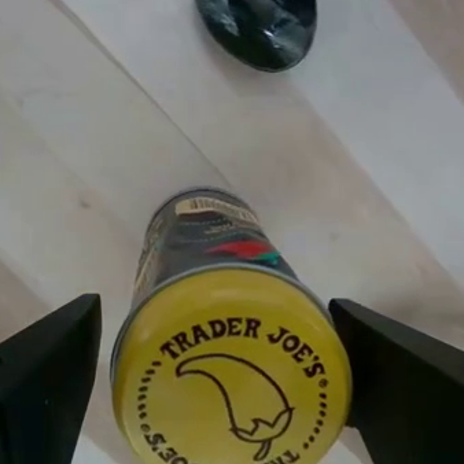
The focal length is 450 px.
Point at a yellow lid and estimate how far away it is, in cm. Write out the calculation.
Position in the image: (231, 361)
Edge pixels: (114, 376), (349, 376)
Span in the image = 349 − 114 = 235 px
Physical span ≈ 4.5 cm
Depth = focal length × physical span ÷ span in the image = 450 × 4.5 ÷ 235 = 8.6 cm
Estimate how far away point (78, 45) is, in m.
0.17
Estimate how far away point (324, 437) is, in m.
0.09
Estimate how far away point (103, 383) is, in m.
0.21
